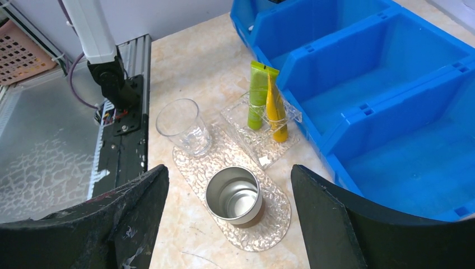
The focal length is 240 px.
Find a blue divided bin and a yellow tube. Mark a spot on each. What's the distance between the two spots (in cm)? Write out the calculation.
Blue divided bin: pixel (400, 154), depth ~ 38.3 cm
Yellow tube: pixel (274, 103), depth ~ 37.5 cm
Offset across the image ~ 21.7 cm
Depth offset = 38.3 - 37.5 = 0.8 cm
Distance = sqrt(offset across the image**2 + depth offset**2) = sqrt(21.7**2 + 0.8**2) = 21.7 cm
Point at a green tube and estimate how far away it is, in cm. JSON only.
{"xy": [259, 69], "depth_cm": 36.4}
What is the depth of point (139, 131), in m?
0.564
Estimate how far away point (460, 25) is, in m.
0.497
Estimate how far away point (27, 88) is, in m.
0.818
